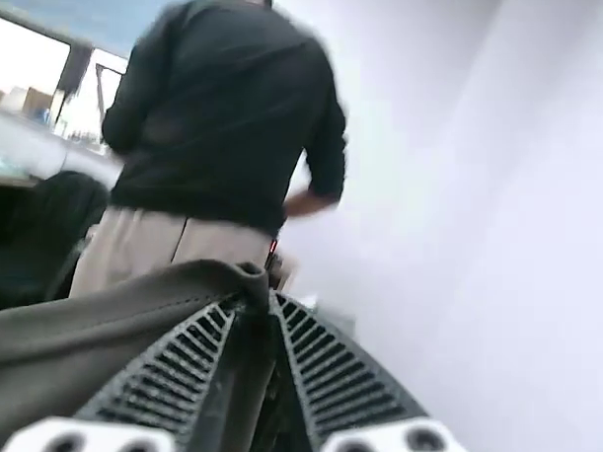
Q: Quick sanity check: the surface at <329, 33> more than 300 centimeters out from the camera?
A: no
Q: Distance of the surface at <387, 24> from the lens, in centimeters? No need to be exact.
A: About 187 centimeters.
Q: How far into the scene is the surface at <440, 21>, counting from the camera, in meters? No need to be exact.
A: Roughly 1.85 meters.
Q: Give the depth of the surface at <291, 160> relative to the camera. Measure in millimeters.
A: About 800 millimeters.
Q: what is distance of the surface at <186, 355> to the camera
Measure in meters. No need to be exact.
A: 0.10 meters.
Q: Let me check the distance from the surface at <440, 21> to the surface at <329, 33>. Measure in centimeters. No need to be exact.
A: Somewhere around 46 centimeters.
